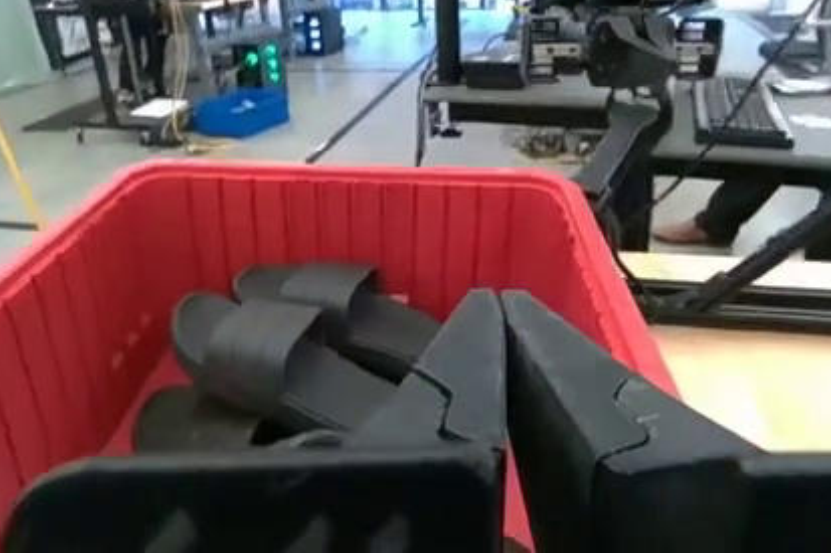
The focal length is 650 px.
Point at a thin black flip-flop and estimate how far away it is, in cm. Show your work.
Position in the image: (254, 354)
Edge pixels: (255, 414), (304, 306)
Size in pixels = √((304 - 255)² + (414 - 306)²) = 119 px
Actual size ≈ 9.0 cm
Distance = focal length × actual size / size in pixels = 650 × 9.0 / 119 = 49.2 cm
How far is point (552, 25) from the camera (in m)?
0.588
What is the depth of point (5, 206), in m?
3.313
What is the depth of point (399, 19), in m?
5.961
